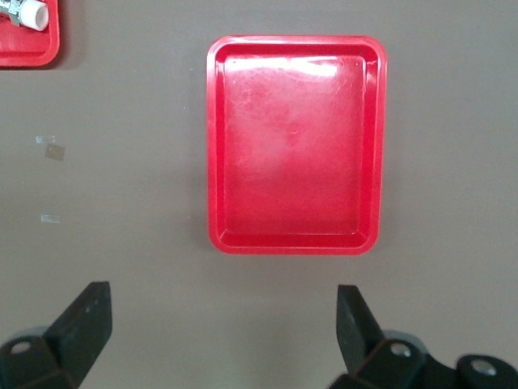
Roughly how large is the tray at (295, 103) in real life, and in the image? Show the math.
Actual size ≈ 33.1 cm
Edges: (296, 36), (296, 254)
Size in pixels = 254 - 36 = 218 px
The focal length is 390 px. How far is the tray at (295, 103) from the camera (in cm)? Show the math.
Distance = focal length · actual size / size in pixels = 390 · 33.1 / 218 = 59.2 cm
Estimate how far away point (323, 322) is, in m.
0.648
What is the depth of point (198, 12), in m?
0.583
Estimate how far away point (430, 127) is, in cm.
60.0
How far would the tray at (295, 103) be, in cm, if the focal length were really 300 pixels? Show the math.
Distance = focal length · actual size / size in pixels = 300 · 33.1 / 218 = 45.6 cm
